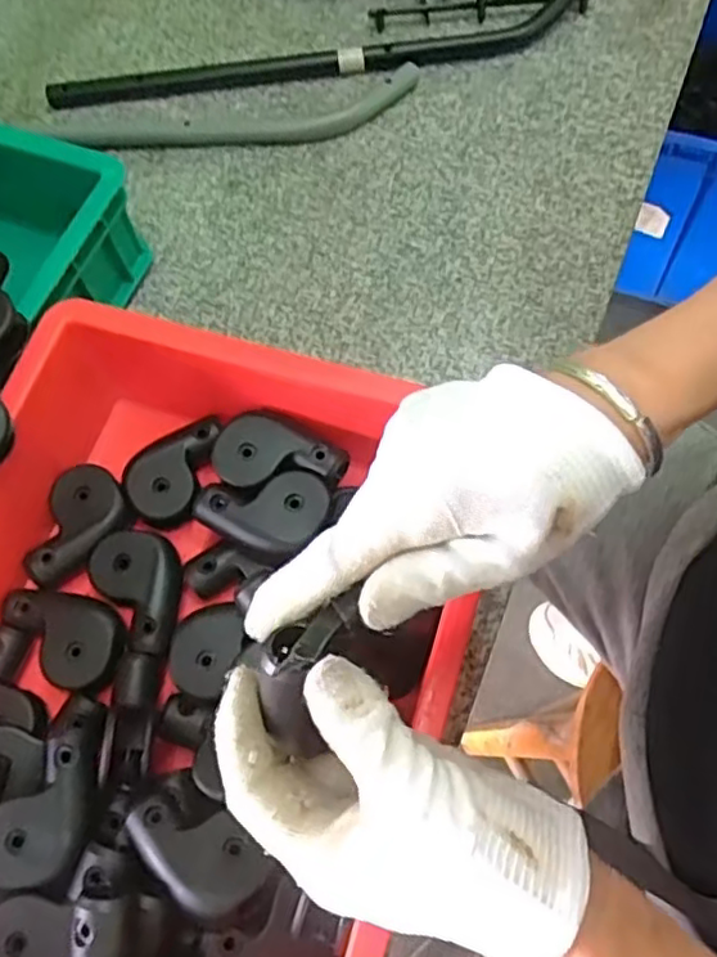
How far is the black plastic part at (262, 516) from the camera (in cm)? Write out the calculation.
Edge pixels: (193, 513), (329, 513)
True span ≈ 7.5 cm
Span in pixels = 329 - 193 = 136 px
Focal length ≈ 760 px
Distance = focal length × true span / span in pixels = 760 × 7.5 / 136 = 41.9 cm
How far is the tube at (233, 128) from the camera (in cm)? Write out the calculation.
Edge pixels: (55, 137), (420, 73)
True span ≈ 28.4 cm
Span in pixels = √((420 - 55)² + (137 - 73)²) = 371 px
Distance = focal length × true span / span in pixels = 760 × 28.4 / 371 = 58.2 cm
